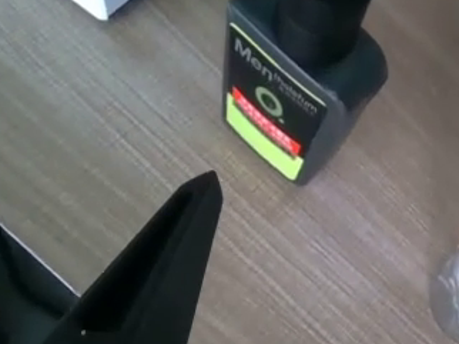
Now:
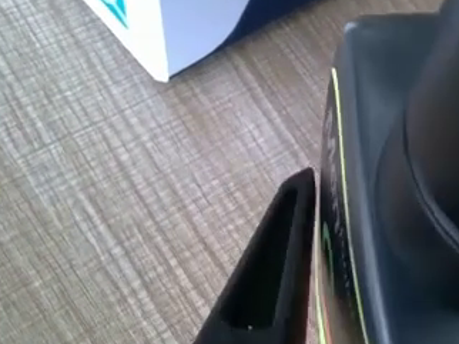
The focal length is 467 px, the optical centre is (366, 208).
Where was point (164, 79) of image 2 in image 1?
[105, 18]
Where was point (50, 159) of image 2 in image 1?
[47, 74]
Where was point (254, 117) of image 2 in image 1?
[166, 36]
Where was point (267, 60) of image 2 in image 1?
[167, 2]
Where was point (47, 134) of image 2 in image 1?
[41, 61]
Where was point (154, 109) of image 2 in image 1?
[102, 39]
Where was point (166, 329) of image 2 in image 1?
[141, 158]
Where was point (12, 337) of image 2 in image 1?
[54, 171]
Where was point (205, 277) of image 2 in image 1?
[158, 129]
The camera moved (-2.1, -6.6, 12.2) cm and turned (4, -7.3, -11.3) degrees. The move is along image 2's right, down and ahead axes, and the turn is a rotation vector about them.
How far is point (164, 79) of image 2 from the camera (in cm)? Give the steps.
Match in image 1: (105, 18)
Lens distortion: small
With the camera's turn undone = (105, 18) rotated by (-4, 7.3, 11.3) degrees = (219, 26)
Disparity in x = 219 − 164 = 55 px
Pixels from centre = 219 − 366 = -147 px
Depth = (focal length × move right − pixels from centre × move ahead) / disparity = (467 × (-2.1) − (-147) × 12.2) / 55 = (-980.7 − (-1793.4)) / 55 = 812.7 / 55 = 14.8 cm
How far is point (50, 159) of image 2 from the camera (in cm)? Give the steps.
Match in image 1: (47, 74)
Lens distortion: too large to triangulate
Depth ≈ 14.6 cm
